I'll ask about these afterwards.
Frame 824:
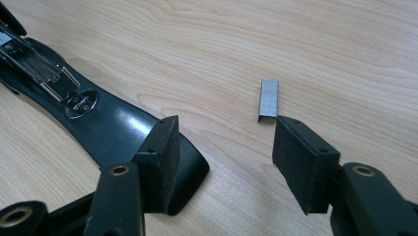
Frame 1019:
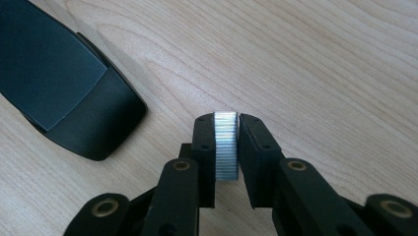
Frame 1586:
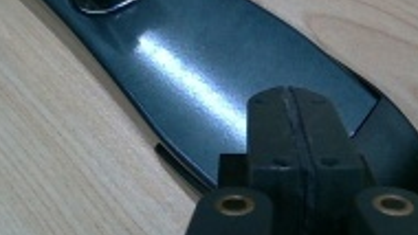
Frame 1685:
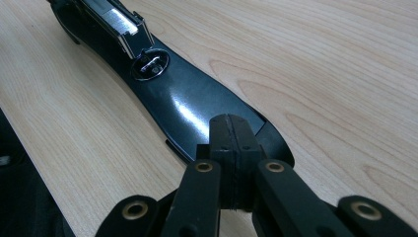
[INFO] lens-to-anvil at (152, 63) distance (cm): 14.4
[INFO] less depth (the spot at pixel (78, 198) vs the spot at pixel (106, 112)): spot at pixel (78, 198)
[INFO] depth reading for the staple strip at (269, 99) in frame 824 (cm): 15.7
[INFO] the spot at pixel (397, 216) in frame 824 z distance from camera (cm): 4.8
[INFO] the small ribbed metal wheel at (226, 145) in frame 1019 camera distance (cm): 9.7
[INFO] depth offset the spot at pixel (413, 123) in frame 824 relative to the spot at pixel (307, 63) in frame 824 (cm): -3.9
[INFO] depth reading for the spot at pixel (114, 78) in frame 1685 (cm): 16.5
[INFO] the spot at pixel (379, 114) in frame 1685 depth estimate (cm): 12.8
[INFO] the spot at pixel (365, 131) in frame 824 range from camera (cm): 14.7
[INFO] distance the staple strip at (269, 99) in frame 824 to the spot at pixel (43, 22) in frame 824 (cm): 29.0
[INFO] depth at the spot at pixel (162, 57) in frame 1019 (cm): 12.7
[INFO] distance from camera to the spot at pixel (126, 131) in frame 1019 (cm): 11.2
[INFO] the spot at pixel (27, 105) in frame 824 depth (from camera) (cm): 19.1
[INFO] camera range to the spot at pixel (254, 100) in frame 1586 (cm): 9.6
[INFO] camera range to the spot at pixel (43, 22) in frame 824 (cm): 26.3
